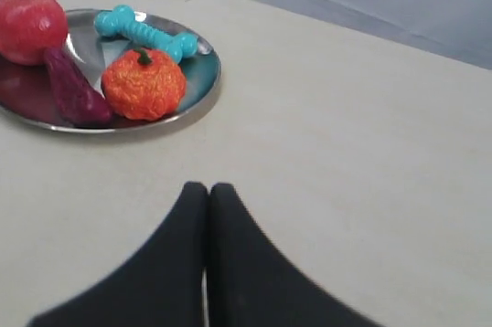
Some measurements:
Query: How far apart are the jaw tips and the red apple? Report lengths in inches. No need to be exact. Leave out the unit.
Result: 16
